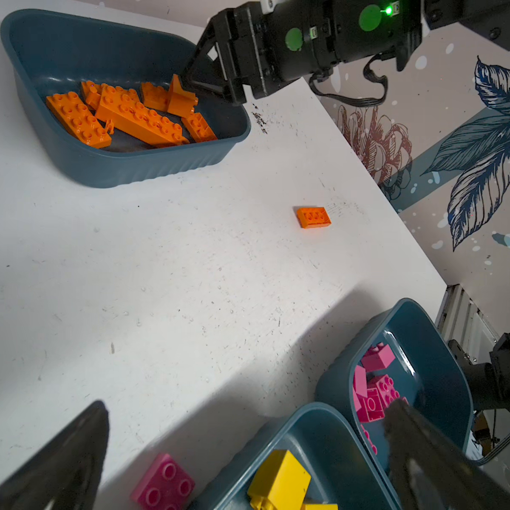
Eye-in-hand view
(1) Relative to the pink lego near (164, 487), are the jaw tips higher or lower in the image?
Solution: higher
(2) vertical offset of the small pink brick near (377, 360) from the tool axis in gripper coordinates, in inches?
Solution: 8 in down
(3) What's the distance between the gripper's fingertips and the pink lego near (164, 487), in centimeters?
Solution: about 17 cm
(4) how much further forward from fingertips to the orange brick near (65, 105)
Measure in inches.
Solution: about 11 in
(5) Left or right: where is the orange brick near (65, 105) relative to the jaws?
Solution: left
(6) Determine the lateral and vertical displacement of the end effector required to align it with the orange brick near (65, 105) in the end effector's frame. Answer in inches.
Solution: 7 in to the left, 3 in up
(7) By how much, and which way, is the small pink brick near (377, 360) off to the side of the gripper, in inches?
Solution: 7 in to the right
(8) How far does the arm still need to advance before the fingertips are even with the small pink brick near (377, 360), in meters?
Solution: about 0.21 m
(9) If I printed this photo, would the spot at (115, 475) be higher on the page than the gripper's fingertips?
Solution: no
